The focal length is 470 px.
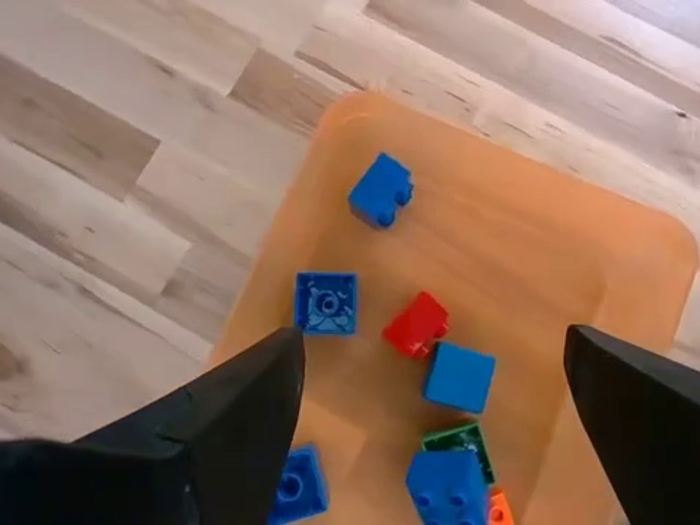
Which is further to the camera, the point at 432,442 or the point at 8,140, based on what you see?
the point at 8,140

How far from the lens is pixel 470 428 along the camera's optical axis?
0.793 ft

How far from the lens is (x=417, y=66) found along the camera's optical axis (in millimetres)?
297

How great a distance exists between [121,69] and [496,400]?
12.00 inches

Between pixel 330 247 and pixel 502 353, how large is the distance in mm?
118

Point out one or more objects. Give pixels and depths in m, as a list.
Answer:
- round stud [324,305]: 0.243 m
- red cube [416,324]: 0.242 m
- blue cube [382,191]: 0.252 m

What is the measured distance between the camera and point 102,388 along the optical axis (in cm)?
28.0

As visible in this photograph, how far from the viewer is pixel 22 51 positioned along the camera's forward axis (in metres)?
0.315

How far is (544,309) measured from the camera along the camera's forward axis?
0.269 metres

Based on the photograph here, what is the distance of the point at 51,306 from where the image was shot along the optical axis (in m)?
0.289

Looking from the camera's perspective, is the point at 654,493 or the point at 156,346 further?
the point at 156,346

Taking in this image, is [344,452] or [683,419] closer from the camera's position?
[683,419]

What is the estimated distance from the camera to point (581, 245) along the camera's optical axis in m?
0.273

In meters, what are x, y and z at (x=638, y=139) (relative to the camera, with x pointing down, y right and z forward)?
(-0.078, 0.182, 0.281)

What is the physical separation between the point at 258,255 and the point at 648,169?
0.805 ft

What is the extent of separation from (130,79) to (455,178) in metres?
0.211

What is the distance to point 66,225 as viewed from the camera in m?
0.296

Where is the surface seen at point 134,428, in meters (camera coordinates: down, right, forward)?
(0.022, -0.028, 0.065)
